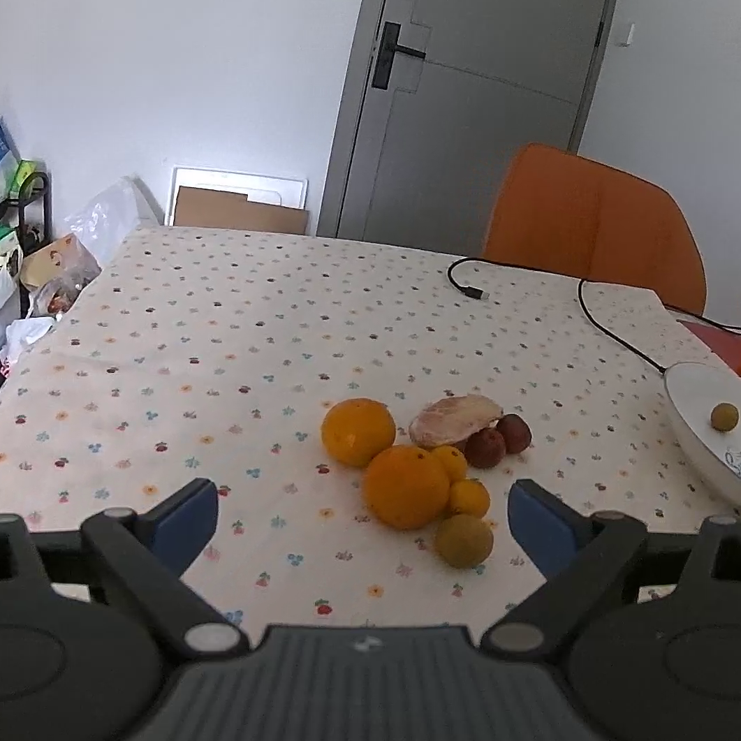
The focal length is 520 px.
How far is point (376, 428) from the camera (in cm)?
27.3
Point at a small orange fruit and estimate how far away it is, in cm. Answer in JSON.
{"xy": [454, 461], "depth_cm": 26.9}
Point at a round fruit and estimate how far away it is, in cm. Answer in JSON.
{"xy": [357, 427], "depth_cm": 27.0}
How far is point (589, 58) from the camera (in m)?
1.531
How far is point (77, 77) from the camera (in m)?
1.351
